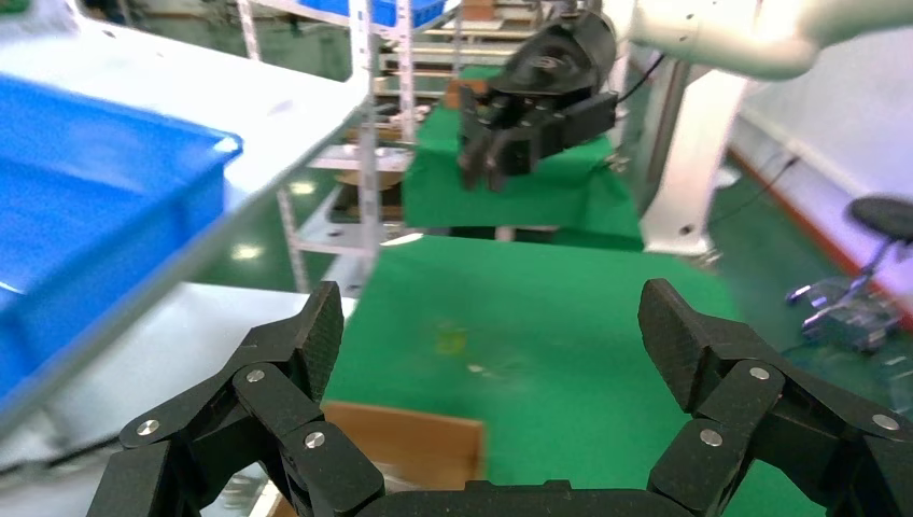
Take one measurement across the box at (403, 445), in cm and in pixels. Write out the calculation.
Actual size ≈ 6.9 cm
Endpoints: (399, 476), (408, 411)
Size in the image = √((408 - 399)² + (476 - 411)²) = 66 px
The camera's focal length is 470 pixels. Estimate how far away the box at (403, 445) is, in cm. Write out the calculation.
Depth = focal length · actual size / size in the image = 470 · 6.9 / 66 = 49.1 cm
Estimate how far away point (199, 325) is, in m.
0.838
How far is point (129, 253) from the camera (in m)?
0.272
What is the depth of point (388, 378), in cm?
60.5
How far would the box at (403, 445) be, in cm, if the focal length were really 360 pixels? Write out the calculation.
Depth = focal length · actual size / size in the image = 360 · 6.9 / 66 = 37.6 cm
